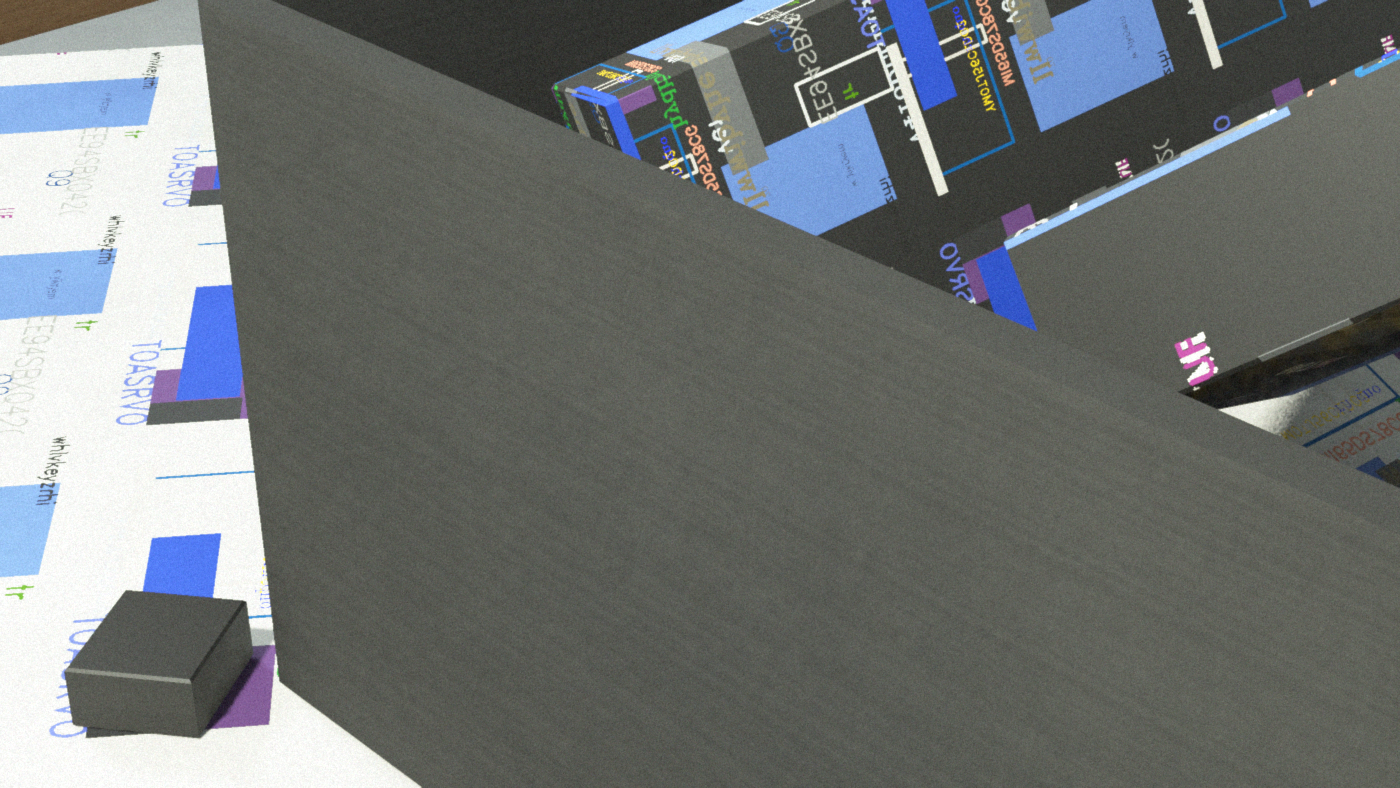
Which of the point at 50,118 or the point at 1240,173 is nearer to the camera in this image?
the point at 1240,173

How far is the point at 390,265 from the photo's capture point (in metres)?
0.55

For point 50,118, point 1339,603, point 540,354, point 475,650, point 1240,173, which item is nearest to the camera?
point 1339,603

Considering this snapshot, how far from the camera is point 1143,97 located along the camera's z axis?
0.54 meters

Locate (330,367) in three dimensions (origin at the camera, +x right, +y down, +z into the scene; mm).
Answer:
(-78, -6, 583)

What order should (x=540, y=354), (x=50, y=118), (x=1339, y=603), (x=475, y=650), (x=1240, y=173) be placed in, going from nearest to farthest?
(x=1339, y=603) < (x=1240, y=173) < (x=540, y=354) < (x=475, y=650) < (x=50, y=118)

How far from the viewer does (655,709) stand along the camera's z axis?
52.6cm

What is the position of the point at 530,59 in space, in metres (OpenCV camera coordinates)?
(-0.039, -0.076, 0.626)

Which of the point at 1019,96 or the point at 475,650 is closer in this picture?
the point at 1019,96

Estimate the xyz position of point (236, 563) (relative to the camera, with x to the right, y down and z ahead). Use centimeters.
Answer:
(-11.9, 4.3, 70.7)

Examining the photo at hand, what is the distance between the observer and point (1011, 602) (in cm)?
43.4

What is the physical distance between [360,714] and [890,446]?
0.22m

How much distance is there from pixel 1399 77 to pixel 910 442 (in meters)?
0.10

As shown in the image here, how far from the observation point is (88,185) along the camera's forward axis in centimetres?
93.2

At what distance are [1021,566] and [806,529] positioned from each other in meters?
0.05

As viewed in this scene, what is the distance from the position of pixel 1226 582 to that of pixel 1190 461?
0.02 m

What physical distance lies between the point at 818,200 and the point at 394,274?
8.9 centimetres

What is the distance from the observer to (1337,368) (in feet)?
1.68

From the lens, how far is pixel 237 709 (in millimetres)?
647

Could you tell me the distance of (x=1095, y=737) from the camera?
16.87 inches

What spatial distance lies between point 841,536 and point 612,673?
0.288 ft

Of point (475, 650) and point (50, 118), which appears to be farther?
point (50, 118)

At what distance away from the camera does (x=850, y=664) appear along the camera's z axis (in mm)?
472
